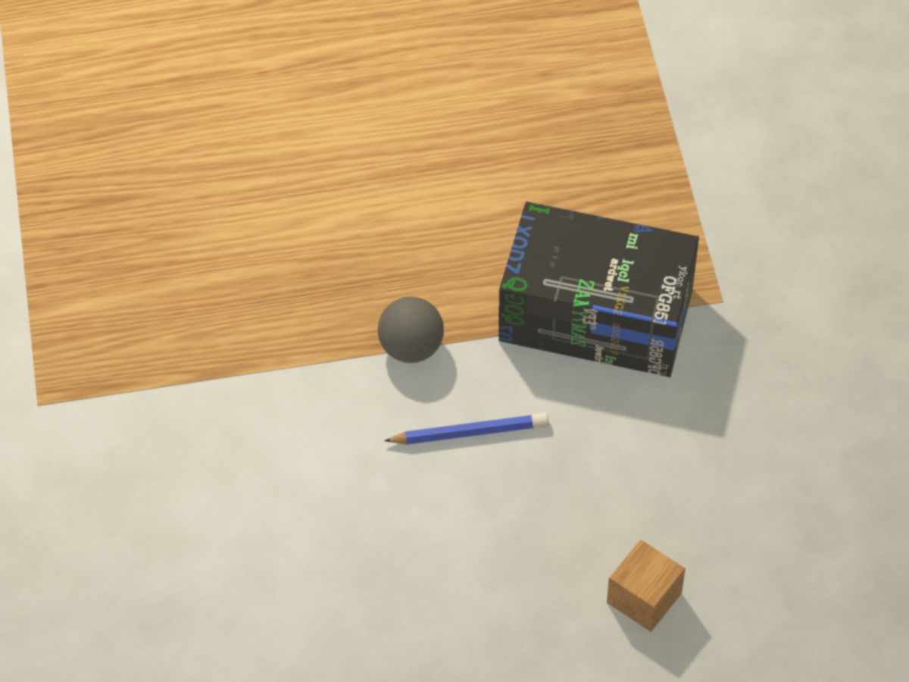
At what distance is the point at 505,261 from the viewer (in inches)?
65.00

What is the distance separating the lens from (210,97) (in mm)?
1730

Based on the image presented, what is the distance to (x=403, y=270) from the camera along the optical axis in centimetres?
164.8

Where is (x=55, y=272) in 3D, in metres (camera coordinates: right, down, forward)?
(-0.265, -0.045, 1.650)

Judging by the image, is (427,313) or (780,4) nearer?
(427,313)

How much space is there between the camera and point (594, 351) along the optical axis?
5.237 feet

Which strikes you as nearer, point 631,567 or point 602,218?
point 631,567

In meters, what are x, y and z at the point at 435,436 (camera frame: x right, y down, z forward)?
(-0.012, 0.060, 1.569)

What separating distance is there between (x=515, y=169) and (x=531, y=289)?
0.505ft

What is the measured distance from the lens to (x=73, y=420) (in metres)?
1.587

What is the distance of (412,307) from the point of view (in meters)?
1.580

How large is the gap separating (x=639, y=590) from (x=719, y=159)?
0.355 m

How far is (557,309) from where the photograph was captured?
5.143ft

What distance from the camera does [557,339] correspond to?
1.596 meters

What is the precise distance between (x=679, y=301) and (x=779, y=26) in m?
0.297

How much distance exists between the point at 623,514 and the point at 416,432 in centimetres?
14.1

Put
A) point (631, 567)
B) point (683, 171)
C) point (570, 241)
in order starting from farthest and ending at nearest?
point (683, 171), point (570, 241), point (631, 567)
